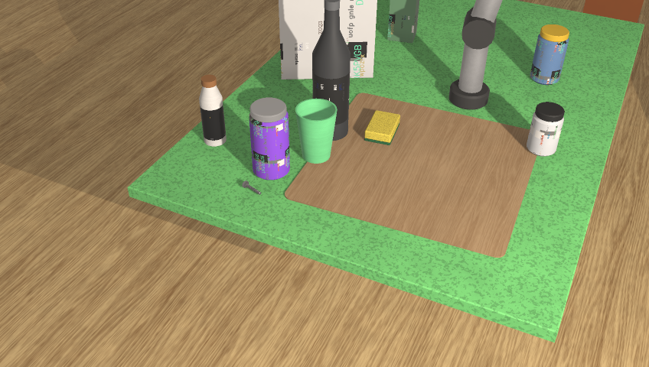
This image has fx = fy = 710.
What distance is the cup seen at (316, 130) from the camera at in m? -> 1.38 m
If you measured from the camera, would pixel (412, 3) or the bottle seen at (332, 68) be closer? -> The bottle seen at (332, 68)
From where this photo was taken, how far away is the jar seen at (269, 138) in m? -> 1.33 m
